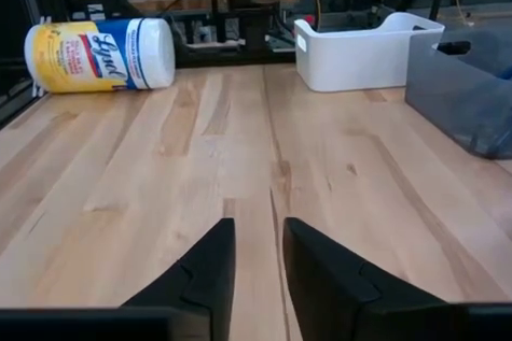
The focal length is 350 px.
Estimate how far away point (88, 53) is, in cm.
51.9
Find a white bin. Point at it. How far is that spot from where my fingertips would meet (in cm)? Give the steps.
Where the fingertips would meet: pixel (266, 236), depth ≈ 10.9 cm
White bin: pixel (349, 60), depth ≈ 50.6 cm
Ahead = object depth - fingertip depth = 50.6 - 10.9 = 39.7 cm
Right of the fingertips ≈ 16.0 cm
Down from the fingertips ≈ -18.7 cm
Total distance = sqrt(ahead^2 + right^2 + down^2) = sqrt(39.7^2 + 16.0^2 + (-18.7)^2) = 46.7 cm
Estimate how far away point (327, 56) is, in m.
0.502
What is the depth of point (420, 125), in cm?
42.1
